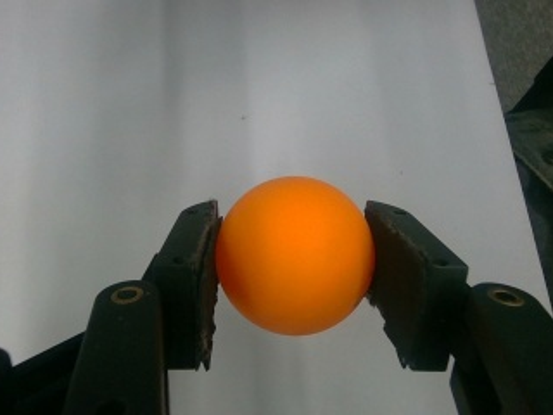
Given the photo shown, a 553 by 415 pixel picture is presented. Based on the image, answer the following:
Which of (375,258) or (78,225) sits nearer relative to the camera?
(375,258)

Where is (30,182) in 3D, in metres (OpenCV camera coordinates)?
(-0.117, -0.012, 0.171)

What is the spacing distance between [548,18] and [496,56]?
6.71 inches

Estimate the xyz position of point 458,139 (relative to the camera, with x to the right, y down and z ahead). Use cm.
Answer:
(8.5, -3.2, 17.9)

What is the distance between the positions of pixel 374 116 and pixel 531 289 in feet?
0.33

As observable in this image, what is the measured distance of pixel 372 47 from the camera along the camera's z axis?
0.619 feet

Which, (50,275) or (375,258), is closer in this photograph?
(375,258)

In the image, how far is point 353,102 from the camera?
0.18m

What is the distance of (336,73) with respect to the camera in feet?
0.61

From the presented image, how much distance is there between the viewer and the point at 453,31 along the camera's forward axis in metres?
0.19

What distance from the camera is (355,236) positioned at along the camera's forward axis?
85 mm

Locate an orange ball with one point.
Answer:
(294, 255)

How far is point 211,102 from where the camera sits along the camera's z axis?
0.593ft

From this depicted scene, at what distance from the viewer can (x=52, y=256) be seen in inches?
6.43

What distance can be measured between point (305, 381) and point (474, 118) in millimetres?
143

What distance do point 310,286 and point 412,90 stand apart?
0.14 metres

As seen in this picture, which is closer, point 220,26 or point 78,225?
point 78,225

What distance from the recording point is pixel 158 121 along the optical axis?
17.8 cm
